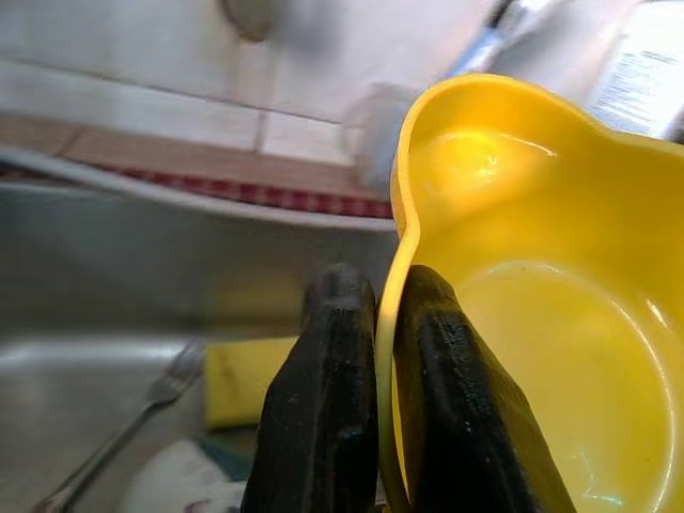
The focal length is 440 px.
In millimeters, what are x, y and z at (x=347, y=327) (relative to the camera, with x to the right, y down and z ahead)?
(0, 12, 72)

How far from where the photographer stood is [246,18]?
0.25 metres

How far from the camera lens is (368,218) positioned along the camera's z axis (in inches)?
13.23

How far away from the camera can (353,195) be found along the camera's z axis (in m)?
0.35

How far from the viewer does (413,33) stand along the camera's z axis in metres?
0.35

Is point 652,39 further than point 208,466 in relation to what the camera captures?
Yes

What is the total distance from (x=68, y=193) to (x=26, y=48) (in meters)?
0.11

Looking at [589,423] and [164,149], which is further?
[164,149]

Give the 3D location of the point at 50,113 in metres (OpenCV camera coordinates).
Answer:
(-0.219, -0.105, 0.318)

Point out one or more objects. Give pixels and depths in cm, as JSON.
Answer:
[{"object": "yellow sponge", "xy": [247, 379], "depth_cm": 33.7}, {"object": "bowl", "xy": [512, 353], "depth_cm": 13.7}, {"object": "fork", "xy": [165, 392], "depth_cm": 33.3}]

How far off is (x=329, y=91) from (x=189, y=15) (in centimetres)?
11.7

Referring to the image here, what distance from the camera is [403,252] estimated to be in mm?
84

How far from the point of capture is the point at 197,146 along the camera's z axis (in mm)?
349

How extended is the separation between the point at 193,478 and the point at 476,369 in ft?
0.72

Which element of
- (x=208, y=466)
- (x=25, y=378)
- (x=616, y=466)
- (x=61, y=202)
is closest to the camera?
(x=616, y=466)

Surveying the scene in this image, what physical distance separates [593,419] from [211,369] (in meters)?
0.27

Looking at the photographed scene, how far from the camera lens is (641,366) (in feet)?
0.46

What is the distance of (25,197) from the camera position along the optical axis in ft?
0.87
